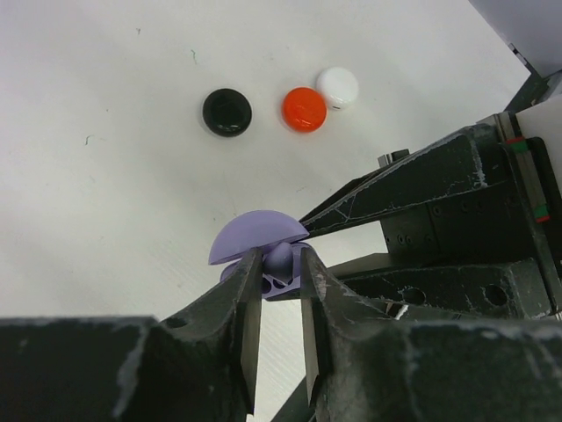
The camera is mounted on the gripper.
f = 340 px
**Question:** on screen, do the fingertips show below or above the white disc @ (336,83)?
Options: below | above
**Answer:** below

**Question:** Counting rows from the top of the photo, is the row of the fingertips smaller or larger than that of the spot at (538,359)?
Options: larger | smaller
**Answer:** smaller

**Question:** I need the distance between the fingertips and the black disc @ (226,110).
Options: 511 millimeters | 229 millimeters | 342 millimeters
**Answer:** 229 millimeters

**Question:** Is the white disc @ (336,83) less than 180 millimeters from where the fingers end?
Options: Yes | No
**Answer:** No

